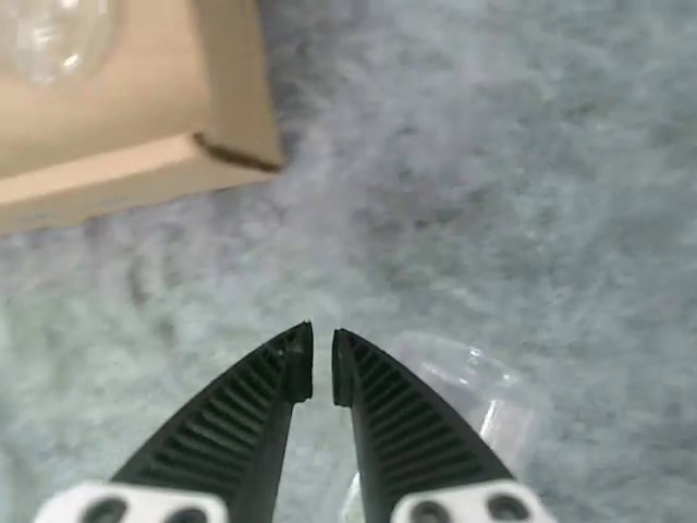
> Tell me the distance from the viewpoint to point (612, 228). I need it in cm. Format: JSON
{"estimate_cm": 13.4}
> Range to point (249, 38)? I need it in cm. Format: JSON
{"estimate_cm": 13.4}
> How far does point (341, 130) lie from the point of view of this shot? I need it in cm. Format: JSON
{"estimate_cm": 14.3}
